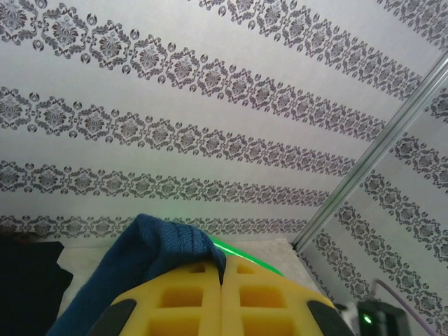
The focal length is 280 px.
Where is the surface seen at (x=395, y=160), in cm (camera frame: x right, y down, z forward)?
(49.9, -2.9, 77.5)

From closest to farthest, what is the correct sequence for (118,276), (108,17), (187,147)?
(118,276) < (108,17) < (187,147)

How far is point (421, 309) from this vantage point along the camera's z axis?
690 millimetres

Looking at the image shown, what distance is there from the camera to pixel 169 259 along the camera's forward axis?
0.255 ft

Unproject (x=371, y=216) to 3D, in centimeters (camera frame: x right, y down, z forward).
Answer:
(45.7, 13.9, 81.8)

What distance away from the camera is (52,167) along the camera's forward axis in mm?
497

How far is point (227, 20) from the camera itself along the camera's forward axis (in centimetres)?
44.8

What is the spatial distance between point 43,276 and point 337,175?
0.795 metres

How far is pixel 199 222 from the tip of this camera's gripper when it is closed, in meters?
0.677

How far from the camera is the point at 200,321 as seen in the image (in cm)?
5.7

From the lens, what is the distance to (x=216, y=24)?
0.444 meters

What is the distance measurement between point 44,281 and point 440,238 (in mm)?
868

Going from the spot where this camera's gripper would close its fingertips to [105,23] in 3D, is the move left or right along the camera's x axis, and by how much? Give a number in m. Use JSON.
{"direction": "left", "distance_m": 0.163}

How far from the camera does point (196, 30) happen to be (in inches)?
17.29

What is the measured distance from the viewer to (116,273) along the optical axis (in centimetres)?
10.4

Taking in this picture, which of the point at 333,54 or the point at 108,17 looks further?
the point at 333,54

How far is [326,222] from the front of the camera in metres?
0.950

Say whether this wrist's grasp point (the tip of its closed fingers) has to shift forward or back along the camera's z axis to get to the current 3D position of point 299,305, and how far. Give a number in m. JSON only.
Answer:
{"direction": "back", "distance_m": 0.032}

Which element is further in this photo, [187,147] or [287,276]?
[287,276]

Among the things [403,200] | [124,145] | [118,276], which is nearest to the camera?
[118,276]

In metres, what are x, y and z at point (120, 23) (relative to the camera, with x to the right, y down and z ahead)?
(-0.144, -0.213, 0.395)

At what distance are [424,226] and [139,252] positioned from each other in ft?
2.712

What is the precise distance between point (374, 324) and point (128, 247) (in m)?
0.472

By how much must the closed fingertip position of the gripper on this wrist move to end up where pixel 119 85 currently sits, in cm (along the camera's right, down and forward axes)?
(-16.5, -17.3, 35.7)

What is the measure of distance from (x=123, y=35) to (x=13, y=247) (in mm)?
394

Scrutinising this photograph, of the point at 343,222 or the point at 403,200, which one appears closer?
the point at 403,200

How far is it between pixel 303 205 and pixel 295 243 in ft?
0.681
